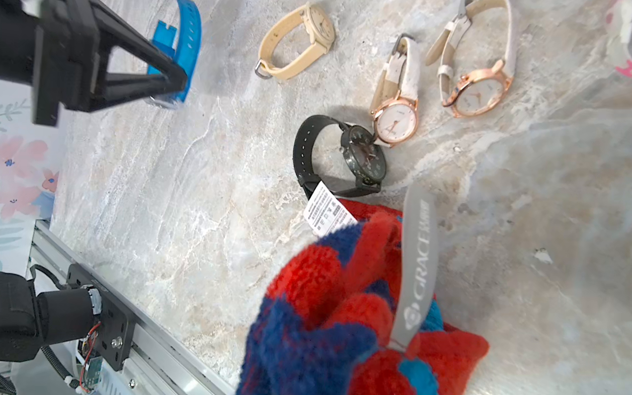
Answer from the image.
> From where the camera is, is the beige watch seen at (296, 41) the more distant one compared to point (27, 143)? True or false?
False.
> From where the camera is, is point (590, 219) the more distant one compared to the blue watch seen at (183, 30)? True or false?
False.
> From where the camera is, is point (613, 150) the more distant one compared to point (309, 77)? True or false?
False.
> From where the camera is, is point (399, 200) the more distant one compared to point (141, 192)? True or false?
False.
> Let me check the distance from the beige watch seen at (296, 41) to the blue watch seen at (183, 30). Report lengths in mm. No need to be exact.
The straight-line distance between the beige watch seen at (296, 41) and the blue watch seen at (183, 30) is 95 mm.
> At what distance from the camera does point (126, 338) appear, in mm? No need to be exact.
Measured from the camera, point (126, 338) is 417 mm away.
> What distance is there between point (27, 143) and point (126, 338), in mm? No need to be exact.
Measured in 3D, the distance from point (27, 143) to point (126, 338) is 445 mm.
